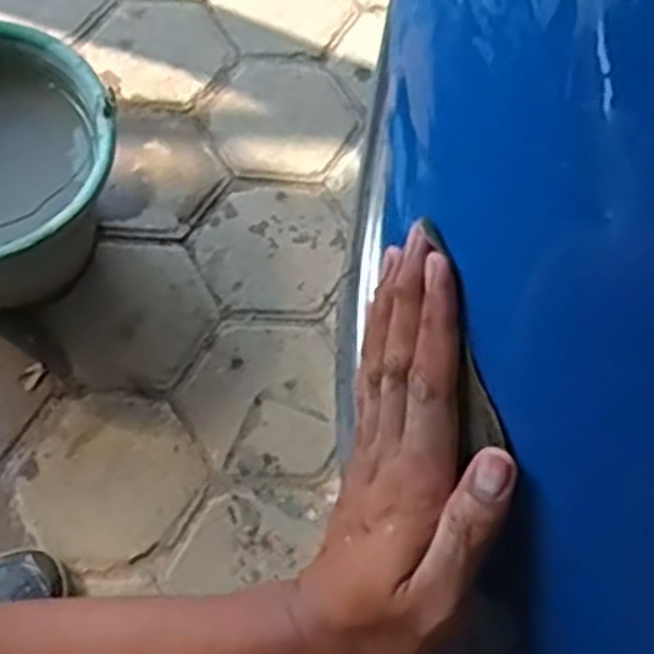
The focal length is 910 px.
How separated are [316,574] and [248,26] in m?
0.990

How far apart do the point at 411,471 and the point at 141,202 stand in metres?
0.785

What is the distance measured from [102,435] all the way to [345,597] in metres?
0.613

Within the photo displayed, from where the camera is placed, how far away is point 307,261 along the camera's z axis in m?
1.122

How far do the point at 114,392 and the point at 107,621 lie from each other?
58.9cm

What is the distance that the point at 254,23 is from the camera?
4.196 feet

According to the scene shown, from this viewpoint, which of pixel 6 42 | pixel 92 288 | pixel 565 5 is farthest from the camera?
pixel 92 288

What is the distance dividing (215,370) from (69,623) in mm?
609

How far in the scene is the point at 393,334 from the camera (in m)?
0.447

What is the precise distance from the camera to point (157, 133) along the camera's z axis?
1.178 metres

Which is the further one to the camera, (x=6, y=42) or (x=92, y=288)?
(x=92, y=288)

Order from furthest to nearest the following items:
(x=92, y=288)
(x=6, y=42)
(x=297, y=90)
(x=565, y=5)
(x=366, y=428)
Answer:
(x=297, y=90), (x=92, y=288), (x=6, y=42), (x=366, y=428), (x=565, y=5)

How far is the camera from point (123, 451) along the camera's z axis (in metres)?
0.992

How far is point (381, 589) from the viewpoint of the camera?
42.4 cm

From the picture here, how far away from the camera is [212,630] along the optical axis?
45.7cm

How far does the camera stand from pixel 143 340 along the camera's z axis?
3.421 ft

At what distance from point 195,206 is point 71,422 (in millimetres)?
320

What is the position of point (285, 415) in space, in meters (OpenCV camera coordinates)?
(-0.047, 0.100, 1.030)

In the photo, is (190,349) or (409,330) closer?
(409,330)

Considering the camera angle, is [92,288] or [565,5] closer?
[565,5]

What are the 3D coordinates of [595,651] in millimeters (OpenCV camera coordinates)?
(123, 150, 433)

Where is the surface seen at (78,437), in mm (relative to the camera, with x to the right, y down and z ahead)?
(-275, 122, 991)

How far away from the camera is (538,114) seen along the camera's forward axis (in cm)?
39.3
